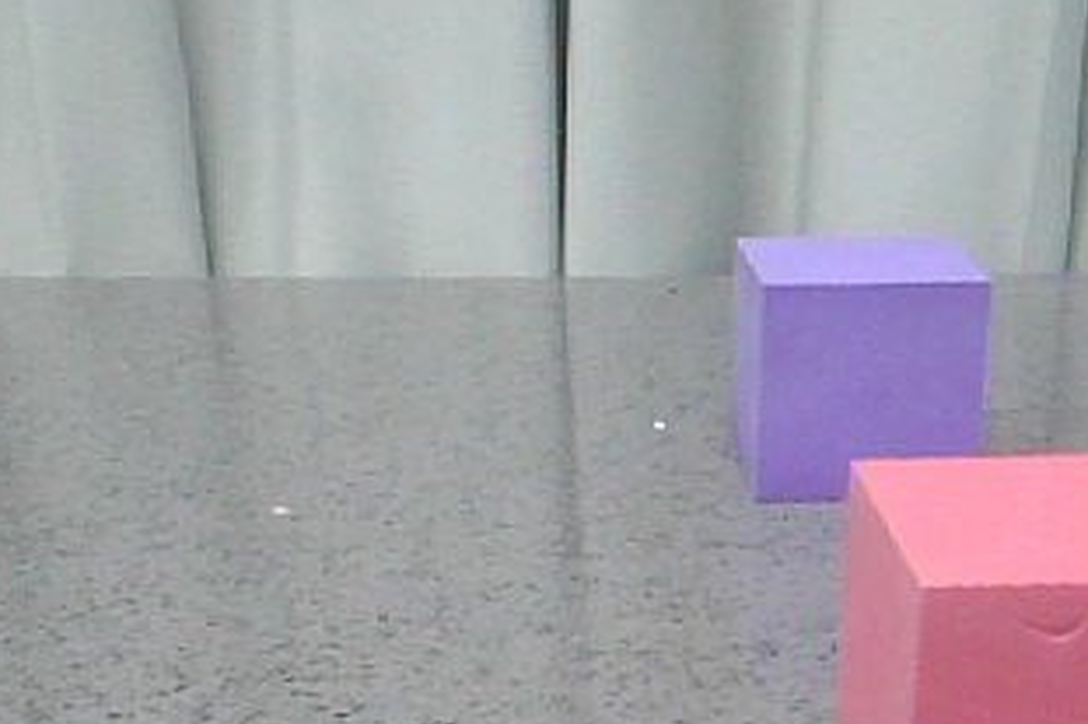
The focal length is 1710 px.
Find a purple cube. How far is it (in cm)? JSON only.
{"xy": [858, 327], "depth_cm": 44.9}
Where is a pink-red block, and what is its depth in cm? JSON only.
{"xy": [1068, 634], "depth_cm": 26.3}
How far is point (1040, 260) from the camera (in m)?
0.729
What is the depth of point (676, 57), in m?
0.687
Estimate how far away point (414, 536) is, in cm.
44.1
